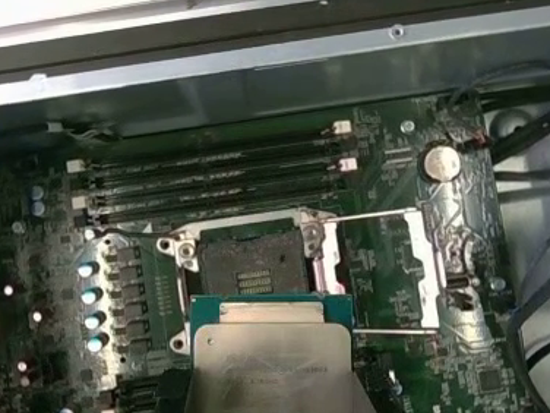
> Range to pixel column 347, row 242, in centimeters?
That's 33.1 cm.
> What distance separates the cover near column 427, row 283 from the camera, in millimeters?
It's 285 mm away.
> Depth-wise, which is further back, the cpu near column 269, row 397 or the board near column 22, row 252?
The board, by depth.
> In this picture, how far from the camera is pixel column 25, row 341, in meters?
Around 0.321 m.
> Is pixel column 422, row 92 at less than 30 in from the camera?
Yes
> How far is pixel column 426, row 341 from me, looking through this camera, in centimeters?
Roughly 33.2 cm from the viewpoint.
